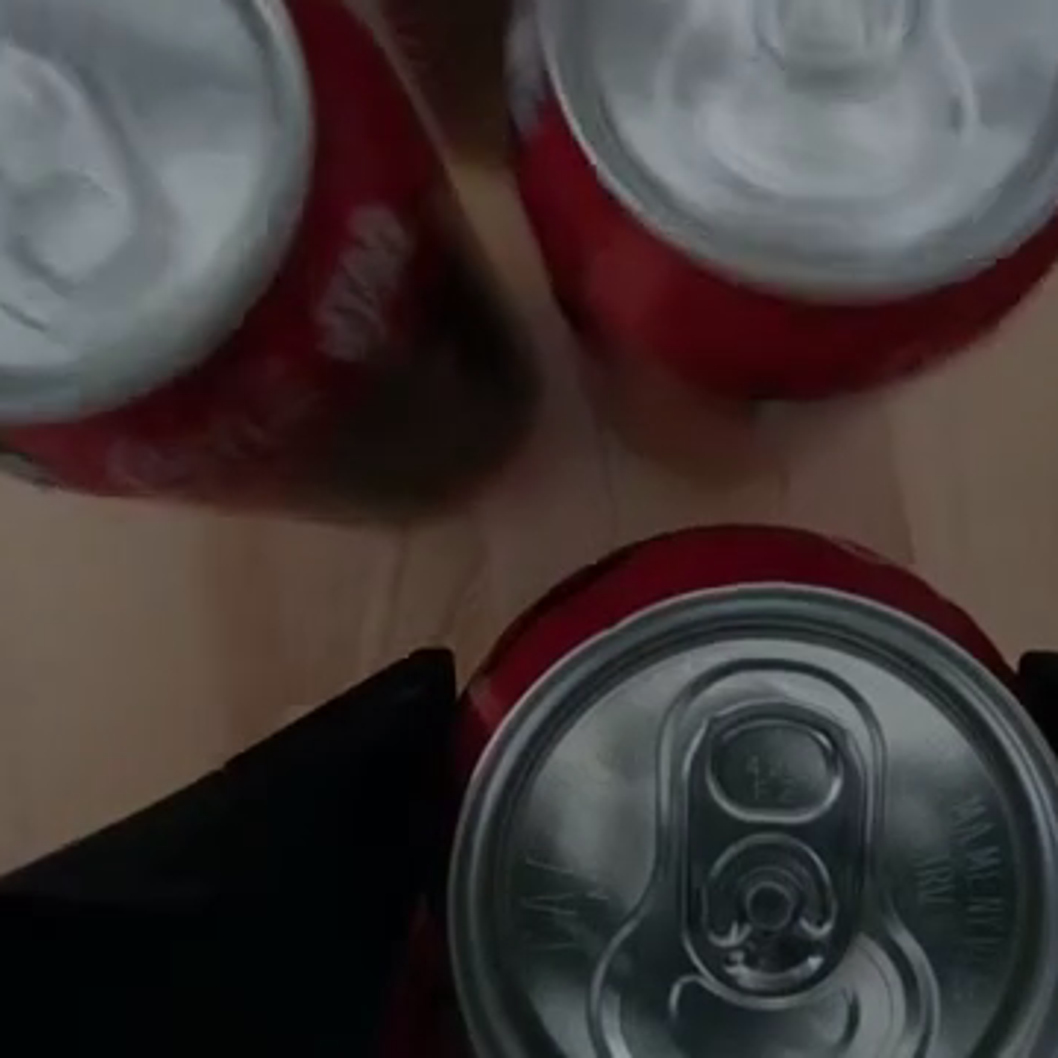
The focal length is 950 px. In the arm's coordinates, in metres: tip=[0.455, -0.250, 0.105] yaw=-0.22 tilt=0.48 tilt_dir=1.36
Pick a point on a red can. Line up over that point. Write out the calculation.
Red can: pixel (809, 163)
Where the gripper would land: (737, 703)
Gap right in the picture: about 0.005 m
Gap up in the picture: about 0.051 m
Picture right, in the arm's axes = (cos(yaw), sin(yaw)) = (cos(-0.22), sin(-0.22)) = (0.976, -0.218)
Picture up, in the arm's axes = (-sin(yaw), cos(yaw)) = (0.218, 0.976)
Move = gap right * picture right + gap up * picture up = 0.005 * (0.976, -0.218) + 0.051 * (0.218, 0.976) = (0.016, 0.049) m
Target = tip + move = (0.455, -0.250) + (0.016, 0.049) = (0.471, -0.201) m
Length of the move = sqrt(0.016^2 + 0.049^2) = 0.052 m
Lined up already (within 0.02 m)? 0.052 >= 0.02, so no
